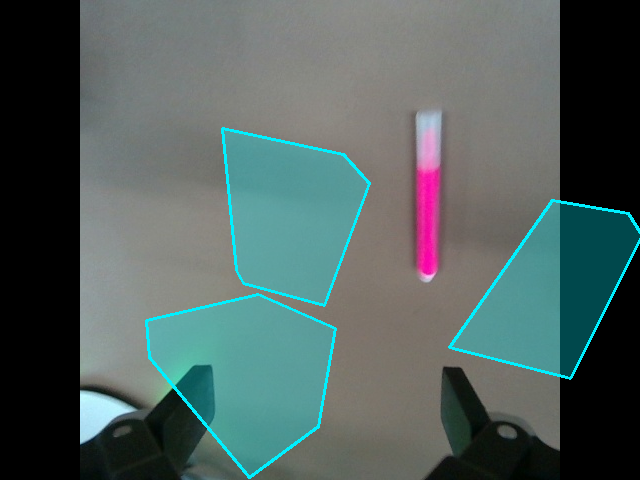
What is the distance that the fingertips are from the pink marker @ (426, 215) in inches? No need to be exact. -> 6 inches
